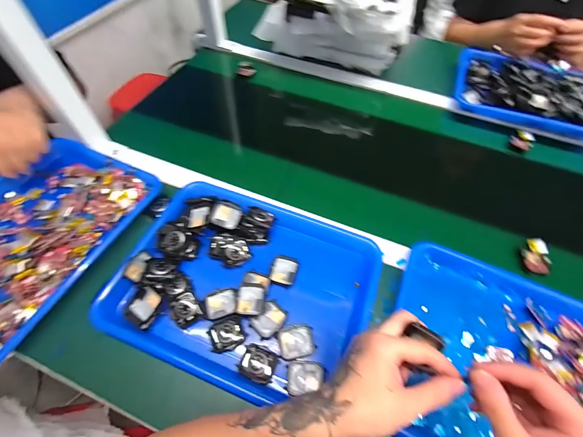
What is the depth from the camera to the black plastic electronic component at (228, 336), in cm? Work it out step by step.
Edge pixels: (210, 343), (245, 333)
Physical size across the view ~ 4.6 cm
Size in pixels = sqrt((245 - 210)**2 + (343 - 333)**2) = 36 px
Focal length ~ 290 px
Depth = focal length * physical size / size in pixels = 290 * 4.6 / 36 = 37.1 cm
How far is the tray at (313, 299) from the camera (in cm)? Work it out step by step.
Edge pixels: (139, 239), (351, 338)
Physical size across the view ~ 32.8 cm
Size in pixels = sqrt((351 - 139)**2 + (338 - 239)**2) = 234 px
Depth = focal length * physical size / size in pixels = 290 * 32.8 / 234 = 40.6 cm
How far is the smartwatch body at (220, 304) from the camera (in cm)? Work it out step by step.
Edge pixels: (204, 304), (236, 304)
Physical size across the view ~ 4.3 cm
Size in pixels = 236 - 204 = 32 px
Depth = focal length * physical size / size in pixels = 290 * 4.3 / 32 = 39.0 cm
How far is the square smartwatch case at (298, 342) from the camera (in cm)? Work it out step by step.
Edge pixels: (277, 342), (314, 342)
Physical size across the view ~ 4.6 cm
Size in pixels = 314 - 277 = 37 px
Depth = focal length * physical size / size in pixels = 290 * 4.6 / 37 = 36.1 cm
